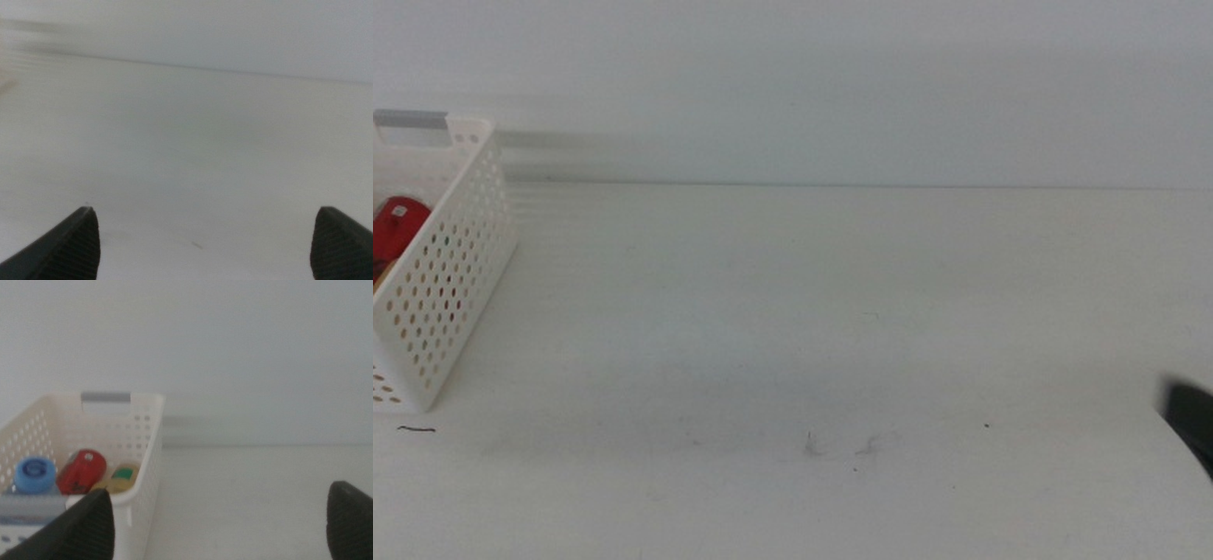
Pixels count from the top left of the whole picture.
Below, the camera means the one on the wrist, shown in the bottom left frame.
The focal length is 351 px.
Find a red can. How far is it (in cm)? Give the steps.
Position in the image: (81, 471)
Edges: (67, 463), (95, 483)
Size in the image = √((95 − 67)² + (483 − 463)²) = 34 px
Real size ≈ 4.9 cm
Depth = focal length × real size / size in the image = 351 × 4.9 / 34 = 50.6 cm
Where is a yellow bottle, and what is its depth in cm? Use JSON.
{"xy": [120, 479], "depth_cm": 46.5}
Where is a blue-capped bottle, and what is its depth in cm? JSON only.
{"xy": [35, 474], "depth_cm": 30.0}
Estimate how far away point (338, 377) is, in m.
0.639
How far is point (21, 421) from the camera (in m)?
0.446
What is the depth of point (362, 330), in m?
0.603
